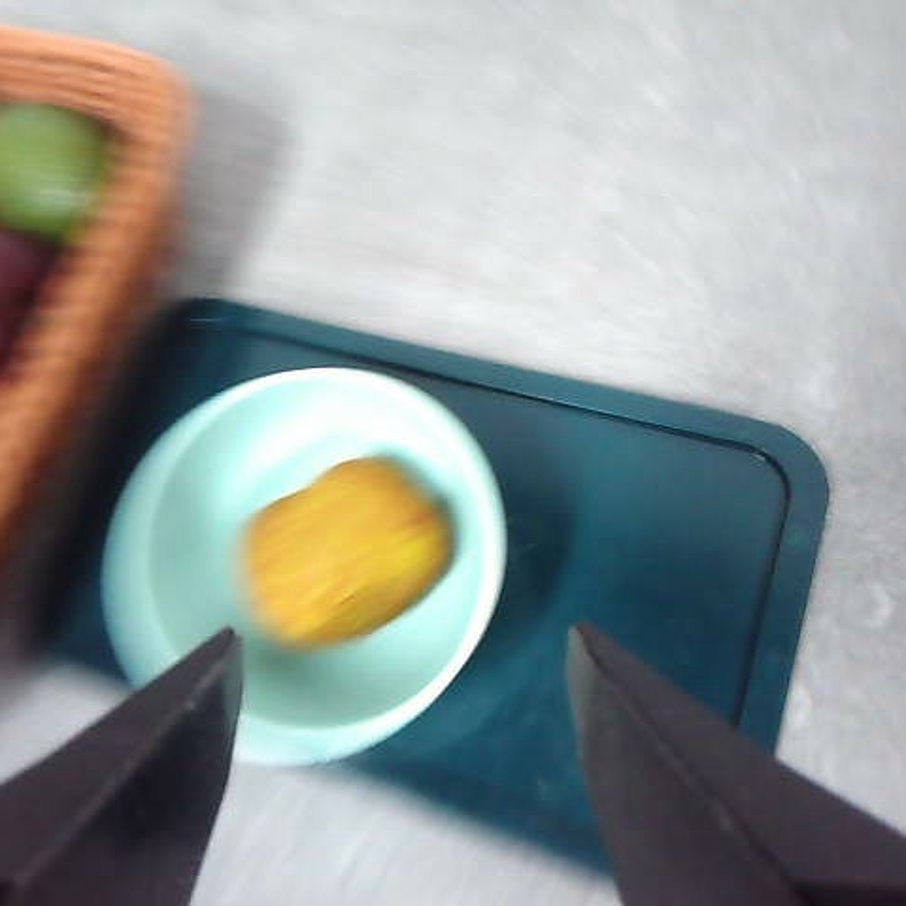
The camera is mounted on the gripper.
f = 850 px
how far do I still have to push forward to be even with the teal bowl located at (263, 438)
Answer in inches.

7.3

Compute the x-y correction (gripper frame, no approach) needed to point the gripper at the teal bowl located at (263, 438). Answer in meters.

0.051 to the left, 0.036 down

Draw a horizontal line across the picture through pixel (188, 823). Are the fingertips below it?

no

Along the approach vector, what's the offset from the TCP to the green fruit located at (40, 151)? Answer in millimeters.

240

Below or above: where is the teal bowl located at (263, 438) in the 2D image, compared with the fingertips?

above

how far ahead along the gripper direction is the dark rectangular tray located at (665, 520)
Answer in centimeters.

16.4

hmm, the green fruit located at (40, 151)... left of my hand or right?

left

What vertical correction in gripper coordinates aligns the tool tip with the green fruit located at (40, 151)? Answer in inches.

2.4 up

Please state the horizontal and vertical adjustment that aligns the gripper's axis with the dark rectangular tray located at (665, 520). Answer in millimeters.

91 to the right, 58 down

